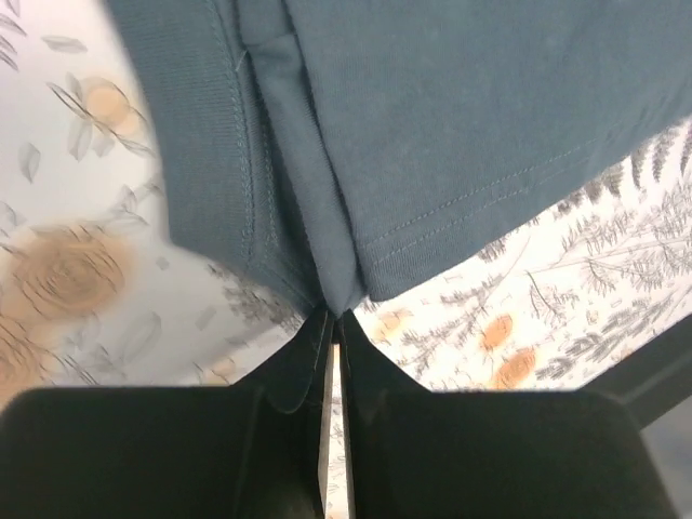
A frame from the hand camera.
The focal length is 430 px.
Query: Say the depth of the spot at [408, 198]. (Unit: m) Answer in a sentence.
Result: The range from the camera to the spot at [408, 198] is 0.146 meters.
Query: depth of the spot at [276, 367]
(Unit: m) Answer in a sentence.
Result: Looking through the camera, the spot at [276, 367] is about 0.089 meters away.
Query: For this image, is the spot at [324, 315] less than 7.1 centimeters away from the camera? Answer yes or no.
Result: No
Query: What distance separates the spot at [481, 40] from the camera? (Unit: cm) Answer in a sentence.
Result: The spot at [481, 40] appears at a camera distance of 13.6 centimeters.
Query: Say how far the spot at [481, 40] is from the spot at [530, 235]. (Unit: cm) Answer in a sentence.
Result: The actual distance between the spot at [481, 40] and the spot at [530, 235] is close to 9.0 centimeters.
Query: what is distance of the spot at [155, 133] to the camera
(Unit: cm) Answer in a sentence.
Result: From the viewpoint of this photo, the spot at [155, 133] is 11.3 centimeters away.
